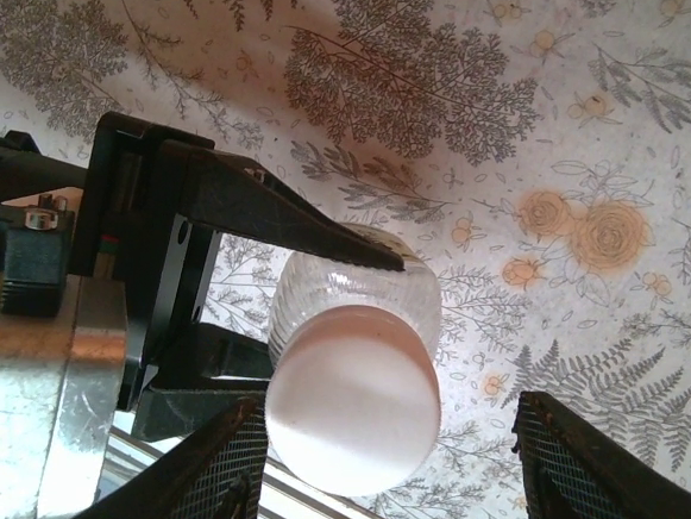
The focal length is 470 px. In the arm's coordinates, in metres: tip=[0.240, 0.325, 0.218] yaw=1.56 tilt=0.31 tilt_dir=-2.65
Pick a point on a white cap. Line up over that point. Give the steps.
White cap: pixel (352, 410)
Spot straight below the gripper: (394, 407)
Gap right in the image ≈ -0.009 m
Gap up in the image ≈ 0.000 m
Image right, in the arm's axes = (cos(yaw), sin(yaw)) = (cos(1.56), sin(1.56)) = (0.011, 1.000)
Image up, in the arm's axes = (-sin(yaw), cos(yaw)) = (-1.000, 0.011)
Move = gap right × image right + gap up × image up = -0.009 × (0.011, 1.000) + 0.000 × (-1.000, 0.011) = (0.000, -0.009) m
Goal = tip + move = (0.240, 0.325) + (0.000, -0.009) = (0.240, 0.316) m
Length of the move = √(0.000² + (-0.009)²) = 0.009 m
Already lined up (within 0.02 m)? 0.009 < 0.02, so yes
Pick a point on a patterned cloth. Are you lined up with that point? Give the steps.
Patterned cloth: pixel (551, 130)
Spot straight below the gripper: (394, 407)
Gap right in the image ≈ 0.066 m
Gap up in the image ≈ 0.071 m
Image right, in the arm's axes = (cos(yaw), sin(yaw)) = (cos(1.56), sin(1.56)) = (0.011, 1.000)
Image up, in the arm's axes = (-sin(yaw), cos(yaw)) = (-1.000, 0.011)
Move = gap right × image right + gap up × image up = 0.066 × (0.011, 1.000) + 0.071 × (-1.000, 0.011) = (-0.070, 0.067) m
Goal = tip + move = (0.240, 0.325) + (-0.070, 0.067) = (0.170, 0.392) m
Length of the move = √((-0.070)² + 0.067²) = 0.097 m
Lined up (within 0.02 m)? 0.097 ≥ 0.02, so no
